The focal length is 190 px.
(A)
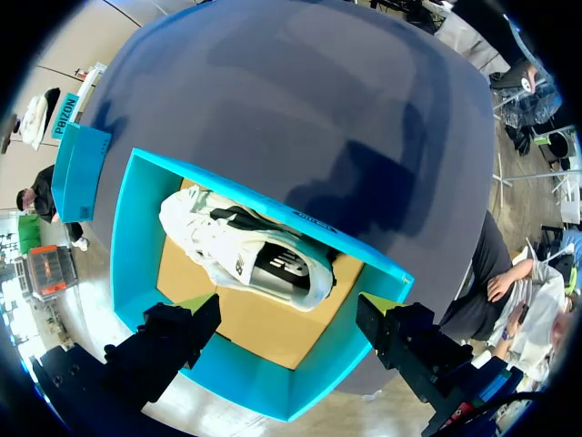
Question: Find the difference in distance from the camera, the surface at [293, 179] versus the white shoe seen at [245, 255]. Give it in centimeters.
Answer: It's 9.7 cm deeper.

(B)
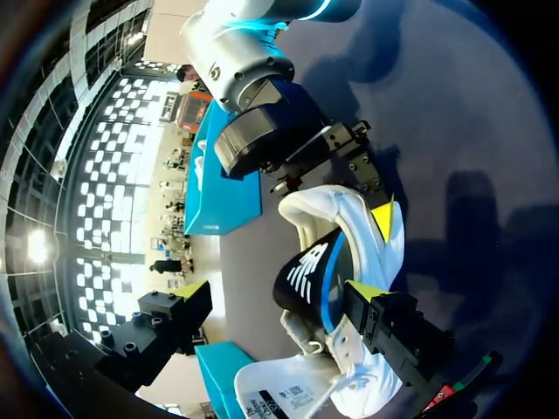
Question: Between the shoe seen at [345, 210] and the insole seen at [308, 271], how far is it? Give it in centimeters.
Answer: Somewhere around 5.4 cm.

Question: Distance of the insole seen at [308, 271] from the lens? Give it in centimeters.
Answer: It's roughly 12.6 cm from the lens.

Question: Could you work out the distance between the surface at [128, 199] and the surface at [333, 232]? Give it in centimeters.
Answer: Close to 701.6 cm.

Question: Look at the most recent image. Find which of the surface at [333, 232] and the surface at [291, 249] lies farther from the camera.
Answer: The surface at [291, 249], it's more distant.

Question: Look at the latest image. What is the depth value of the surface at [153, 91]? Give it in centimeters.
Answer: Close to 459.7 cm.

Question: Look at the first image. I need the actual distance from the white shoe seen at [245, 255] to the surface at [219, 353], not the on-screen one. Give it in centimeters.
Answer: Close to 24.1 cm.

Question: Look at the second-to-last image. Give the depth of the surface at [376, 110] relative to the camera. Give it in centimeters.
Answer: Somewhere near 27.2 cm.

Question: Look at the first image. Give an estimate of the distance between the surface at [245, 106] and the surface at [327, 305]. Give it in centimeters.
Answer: Roughly 38.1 cm in a straight line.

